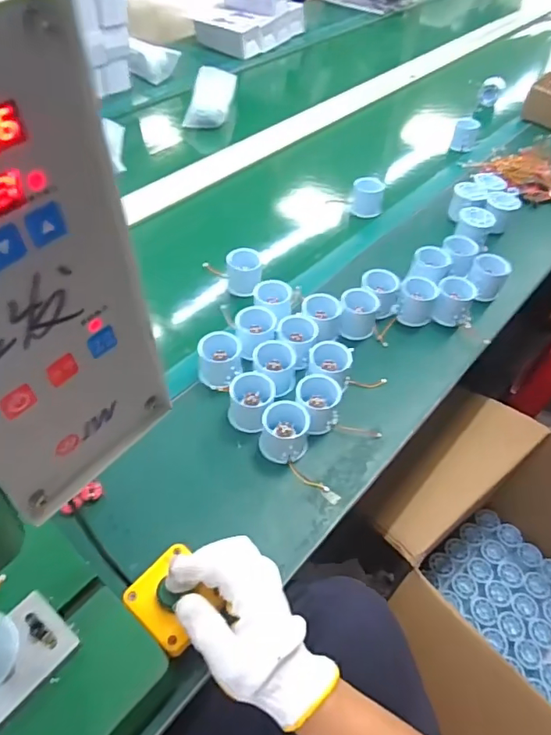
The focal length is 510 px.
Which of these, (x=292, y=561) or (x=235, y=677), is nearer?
(x=235, y=677)

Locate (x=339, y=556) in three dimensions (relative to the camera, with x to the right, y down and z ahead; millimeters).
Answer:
(162, 477, 1290)

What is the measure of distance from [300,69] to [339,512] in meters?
1.781

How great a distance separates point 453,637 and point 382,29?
2.167 m

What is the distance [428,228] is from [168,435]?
626 millimetres

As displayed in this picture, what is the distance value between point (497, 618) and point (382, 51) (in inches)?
84.03

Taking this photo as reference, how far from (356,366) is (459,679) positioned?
50.5cm

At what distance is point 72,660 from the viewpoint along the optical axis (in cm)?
40.0

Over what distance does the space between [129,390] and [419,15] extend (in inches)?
99.33

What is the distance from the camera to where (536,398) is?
139.3 cm

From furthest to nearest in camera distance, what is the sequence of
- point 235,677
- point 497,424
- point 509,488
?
1. point 509,488
2. point 497,424
3. point 235,677

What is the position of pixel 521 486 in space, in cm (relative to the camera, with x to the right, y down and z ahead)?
(58.1, 28.1, 120.9)

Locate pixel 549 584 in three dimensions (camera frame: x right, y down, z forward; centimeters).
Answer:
(62.7, 49.5, 117.0)

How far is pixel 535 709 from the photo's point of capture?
711mm

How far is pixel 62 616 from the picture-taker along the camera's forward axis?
418mm

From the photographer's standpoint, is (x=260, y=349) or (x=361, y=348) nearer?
(x=260, y=349)

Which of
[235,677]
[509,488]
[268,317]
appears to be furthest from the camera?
[509,488]

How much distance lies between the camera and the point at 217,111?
1175 millimetres

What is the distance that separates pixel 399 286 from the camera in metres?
0.742

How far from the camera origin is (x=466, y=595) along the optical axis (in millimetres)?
1147

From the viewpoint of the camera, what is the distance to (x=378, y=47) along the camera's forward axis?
82.62 inches

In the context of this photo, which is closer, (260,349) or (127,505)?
(127,505)

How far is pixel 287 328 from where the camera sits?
68.0 centimetres
